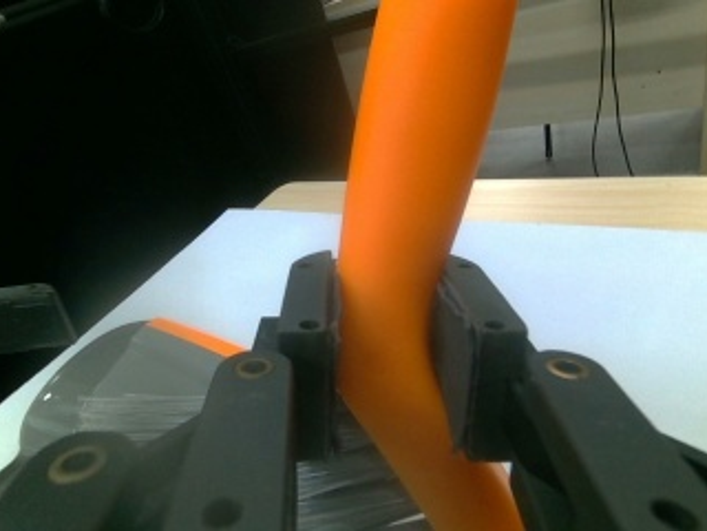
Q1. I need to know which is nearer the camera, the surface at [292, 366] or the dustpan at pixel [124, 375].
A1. The surface at [292, 366]

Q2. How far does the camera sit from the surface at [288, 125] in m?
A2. Roughly 1.37 m

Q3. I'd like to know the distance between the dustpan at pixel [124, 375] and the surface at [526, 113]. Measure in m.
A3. Roughly 1.32 m

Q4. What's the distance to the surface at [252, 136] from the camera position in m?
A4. Roughly 1.40 m

